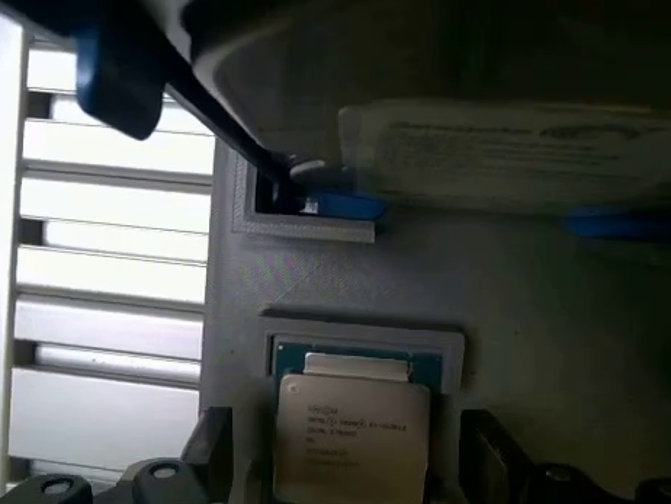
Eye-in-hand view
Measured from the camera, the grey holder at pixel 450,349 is 16 cm away.
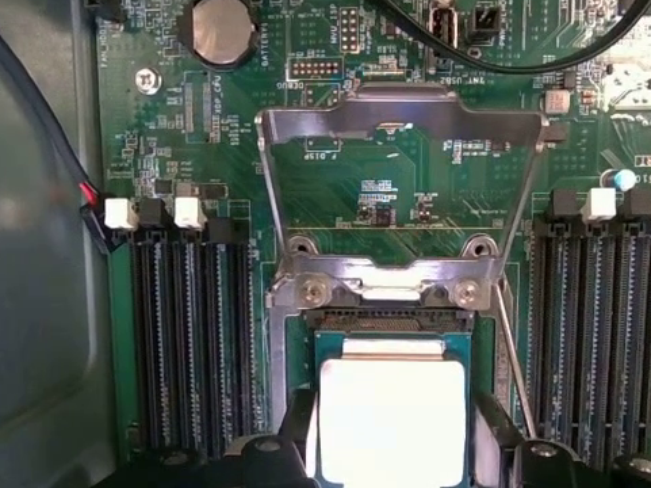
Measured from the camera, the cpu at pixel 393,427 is 14 cm away.
